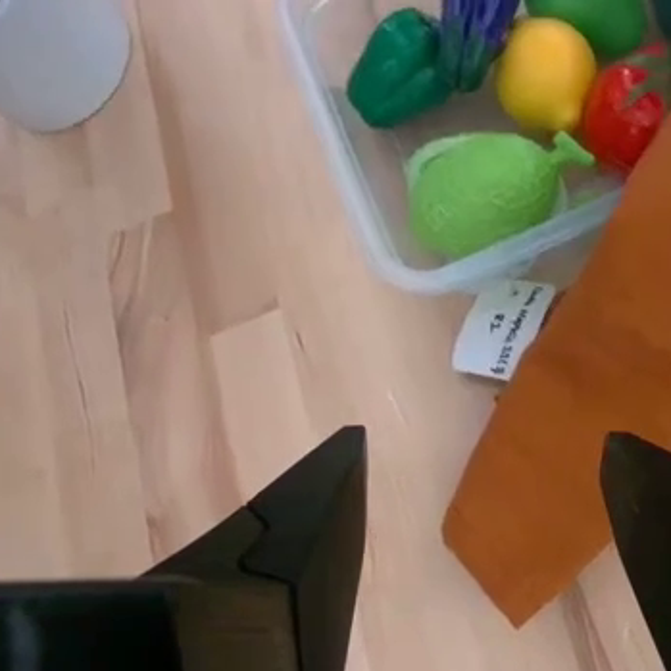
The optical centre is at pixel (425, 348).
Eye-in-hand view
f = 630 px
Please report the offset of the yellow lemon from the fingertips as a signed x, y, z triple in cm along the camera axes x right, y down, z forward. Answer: (4.3, -13.8, 14.9)
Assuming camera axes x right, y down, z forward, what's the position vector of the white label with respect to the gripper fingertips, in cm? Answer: (3.1, -3.9, 16.6)
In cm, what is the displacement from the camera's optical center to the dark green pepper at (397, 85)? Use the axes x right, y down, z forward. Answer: (-1.0, -12.0, 28.1)
